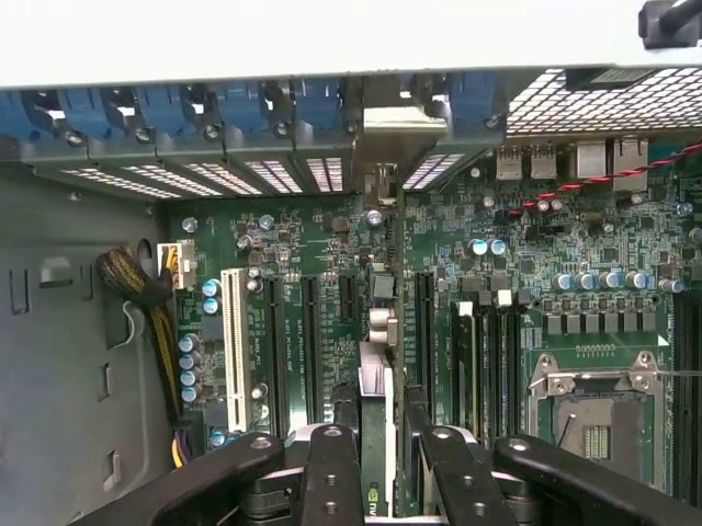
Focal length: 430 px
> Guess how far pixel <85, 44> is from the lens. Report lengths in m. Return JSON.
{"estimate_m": 0.084}
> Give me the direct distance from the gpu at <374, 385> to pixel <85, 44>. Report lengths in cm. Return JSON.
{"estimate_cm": 11.5}
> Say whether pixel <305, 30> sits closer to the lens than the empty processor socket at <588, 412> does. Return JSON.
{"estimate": true}
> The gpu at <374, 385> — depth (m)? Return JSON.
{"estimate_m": 0.139}
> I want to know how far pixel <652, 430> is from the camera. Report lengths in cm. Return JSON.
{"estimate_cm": 24.1}
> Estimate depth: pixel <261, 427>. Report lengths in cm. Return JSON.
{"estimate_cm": 23.6}
